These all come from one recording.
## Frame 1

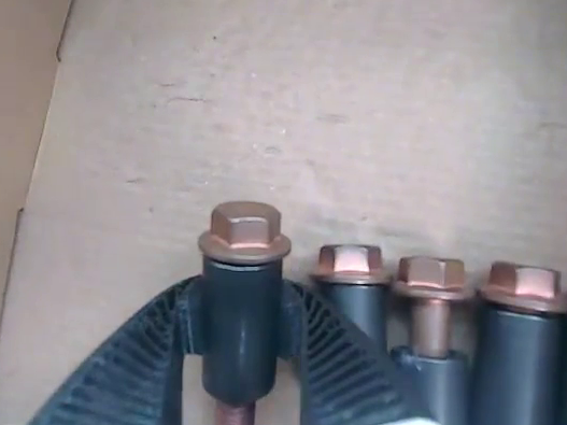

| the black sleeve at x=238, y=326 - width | 1.8 centimetres |
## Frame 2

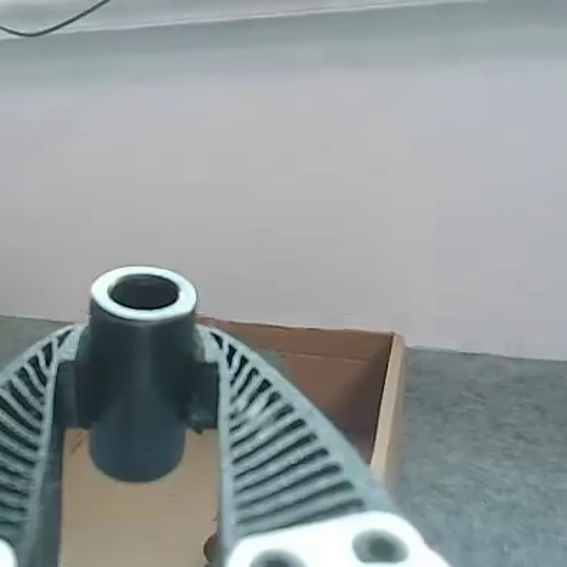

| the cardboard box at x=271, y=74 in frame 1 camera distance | 16.5 centimetres |
